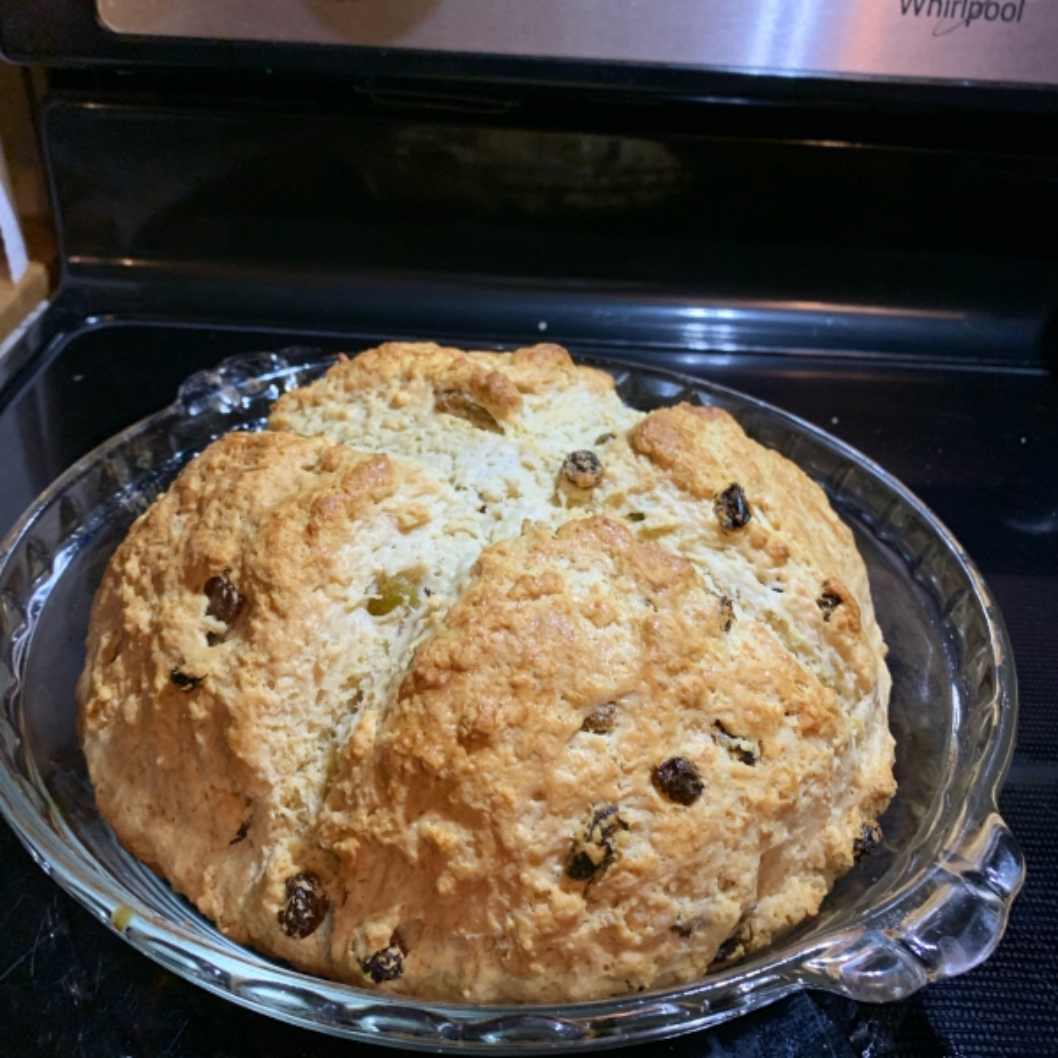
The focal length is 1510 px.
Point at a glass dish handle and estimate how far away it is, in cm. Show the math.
Location: (928, 923)
Opposite edges: (833, 991), (1021, 854)
Span in the image = sqrt((1021 - 833)**2 + (991 - 854)**2) = 233 px
Real span ~ 5.3 cm
Distance = focal length * real span / span in the image = 1510 * 5.3 / 233 = 34.3 cm
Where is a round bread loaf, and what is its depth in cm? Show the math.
Location: (487, 683)
Opposite edges: (92, 655), (882, 711)
Span in the image = sqrt((882 - 92)**2 + (711 - 655)**2) = 792 px
Real span ~ 19.3 cm
Distance = focal length * real span / span in the image = 1510 * 19.3 / 792 = 36.8 cm
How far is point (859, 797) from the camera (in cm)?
38.8
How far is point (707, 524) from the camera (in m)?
0.395
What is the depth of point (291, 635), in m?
0.366
